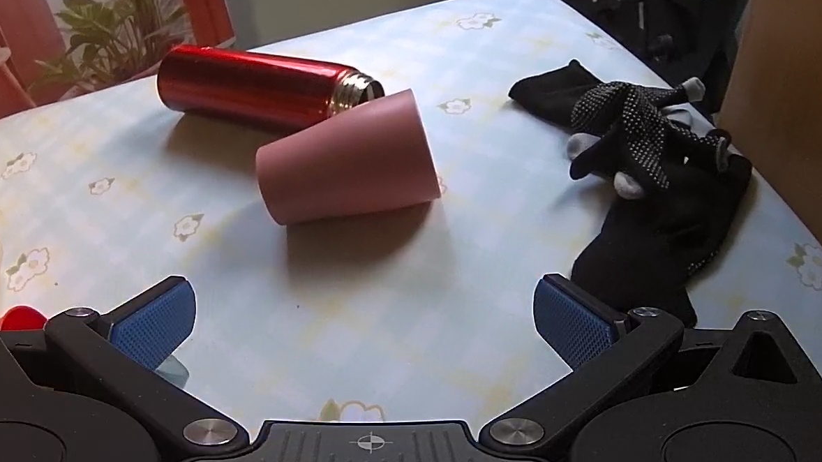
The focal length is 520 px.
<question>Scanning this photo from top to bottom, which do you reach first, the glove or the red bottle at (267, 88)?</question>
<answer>the red bottle</answer>
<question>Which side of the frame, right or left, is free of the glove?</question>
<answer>left</answer>
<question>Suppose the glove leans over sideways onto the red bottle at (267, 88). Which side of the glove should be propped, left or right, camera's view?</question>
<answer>left</answer>
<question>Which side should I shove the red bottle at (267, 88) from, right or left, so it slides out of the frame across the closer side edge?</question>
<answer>right</answer>
